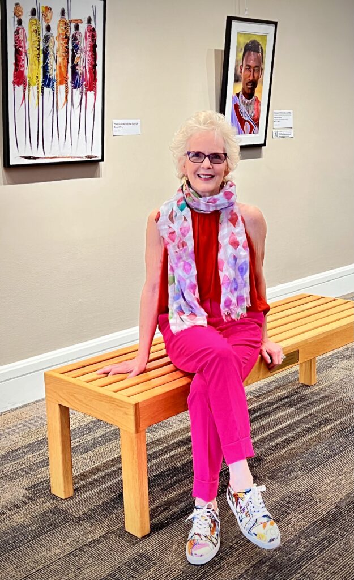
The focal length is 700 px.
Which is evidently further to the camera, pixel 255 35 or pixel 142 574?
pixel 255 35

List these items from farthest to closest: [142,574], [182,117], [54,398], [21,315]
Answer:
[182,117], [21,315], [54,398], [142,574]

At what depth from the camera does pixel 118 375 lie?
272 cm

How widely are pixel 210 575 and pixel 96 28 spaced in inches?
109

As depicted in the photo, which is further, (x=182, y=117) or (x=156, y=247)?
(x=182, y=117)

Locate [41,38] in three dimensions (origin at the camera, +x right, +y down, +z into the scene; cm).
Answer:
(-68, -125, 350)

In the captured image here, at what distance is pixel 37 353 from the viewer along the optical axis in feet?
12.7

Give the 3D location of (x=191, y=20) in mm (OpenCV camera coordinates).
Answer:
(87, -1652, 4316)

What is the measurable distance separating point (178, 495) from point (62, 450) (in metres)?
0.49

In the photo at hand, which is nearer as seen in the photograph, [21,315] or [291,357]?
[291,357]

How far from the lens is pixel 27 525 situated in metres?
2.59

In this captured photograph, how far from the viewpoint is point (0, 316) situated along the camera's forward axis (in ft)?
11.9

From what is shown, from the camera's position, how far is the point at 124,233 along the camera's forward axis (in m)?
4.20

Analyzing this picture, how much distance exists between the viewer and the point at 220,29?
450 centimetres

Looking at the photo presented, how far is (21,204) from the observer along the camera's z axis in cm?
362

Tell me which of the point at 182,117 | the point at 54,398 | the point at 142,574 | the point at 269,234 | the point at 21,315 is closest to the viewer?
the point at 142,574

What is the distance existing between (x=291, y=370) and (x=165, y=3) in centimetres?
230

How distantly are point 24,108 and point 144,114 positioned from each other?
90cm

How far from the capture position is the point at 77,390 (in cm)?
264

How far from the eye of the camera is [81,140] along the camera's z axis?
3787mm

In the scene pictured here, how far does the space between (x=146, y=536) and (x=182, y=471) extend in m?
0.52

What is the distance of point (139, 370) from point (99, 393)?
0.25m

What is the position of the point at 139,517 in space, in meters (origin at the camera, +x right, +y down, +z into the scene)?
(-0.13, 0.79, 2.45)
